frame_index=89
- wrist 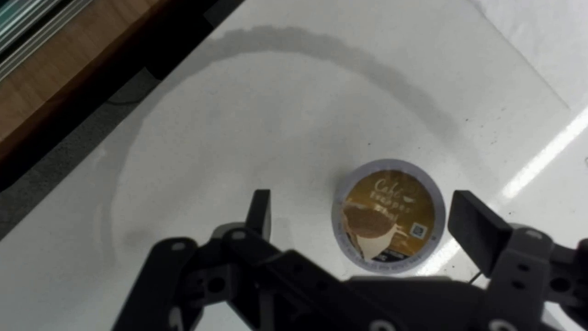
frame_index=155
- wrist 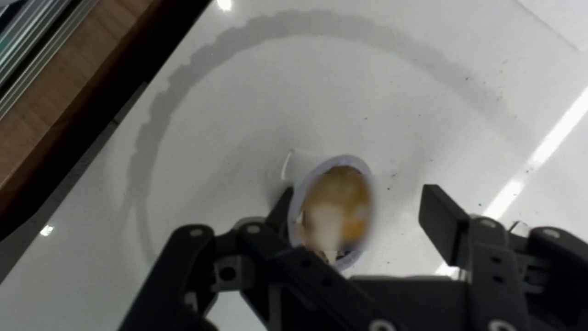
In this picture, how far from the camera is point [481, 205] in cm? The z-distance from the camera to point [481, 205] is 18.4 centimeters.
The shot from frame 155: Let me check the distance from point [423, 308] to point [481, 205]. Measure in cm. The distance separating point [423, 308] and point [481, 205] is roughly 12.1 centimeters.
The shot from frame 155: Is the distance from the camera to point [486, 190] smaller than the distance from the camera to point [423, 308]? no
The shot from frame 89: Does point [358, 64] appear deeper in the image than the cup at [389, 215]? yes
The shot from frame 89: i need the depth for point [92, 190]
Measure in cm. Along the camera's viewing axis, point [92, 190] is 19.0 centimeters out.
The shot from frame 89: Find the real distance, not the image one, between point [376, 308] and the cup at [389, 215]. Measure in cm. The real-world distance between point [376, 308] and the cup at [389, 215] is approximately 8.0 centimeters.
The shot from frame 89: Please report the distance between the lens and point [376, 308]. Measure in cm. Point [376, 308] has a depth from the camera of 7.4 centimeters.
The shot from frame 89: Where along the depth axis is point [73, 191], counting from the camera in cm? Looking through the camera, point [73, 191] is about 19.0 centimeters away.
